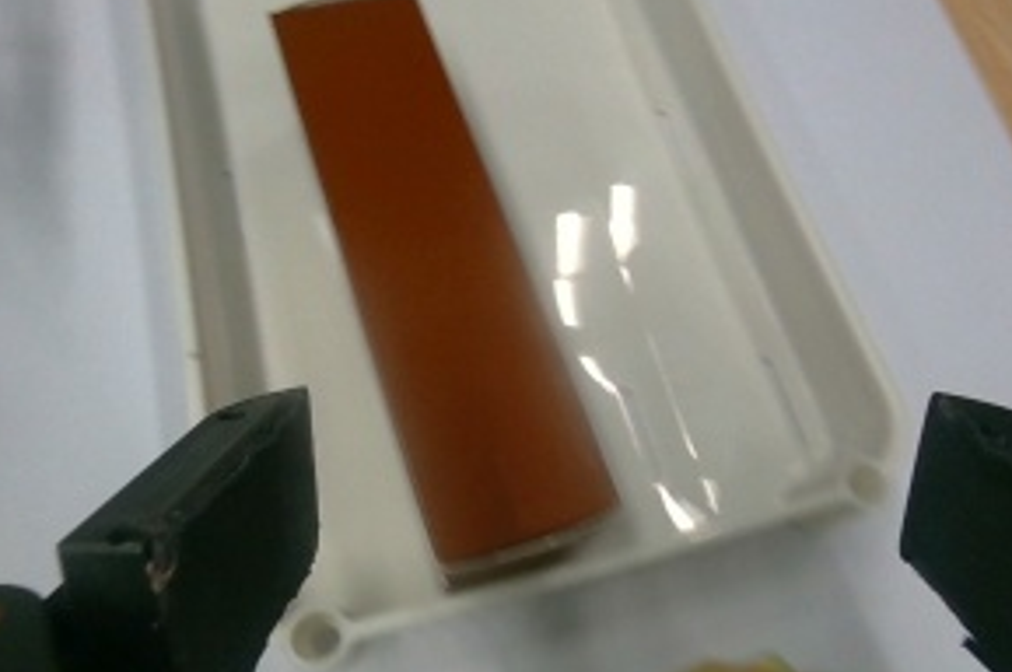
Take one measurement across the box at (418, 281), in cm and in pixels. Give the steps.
Actual span ≈ 4.7 cm
Edges: (358, 302), (517, 249)
Span in the image = √((517 - 358)² + (302 - 249)²) = 168 px
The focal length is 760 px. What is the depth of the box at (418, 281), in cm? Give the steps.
Depth = focal length · actual span / span in the image = 760 · 4.7 / 168 = 21.3 cm
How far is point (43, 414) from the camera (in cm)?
23.9
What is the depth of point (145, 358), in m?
0.25
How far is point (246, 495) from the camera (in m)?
0.08
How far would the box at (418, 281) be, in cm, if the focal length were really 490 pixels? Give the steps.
Depth = focal length · actual span / span in the image = 490 · 4.7 / 168 = 13.7 cm
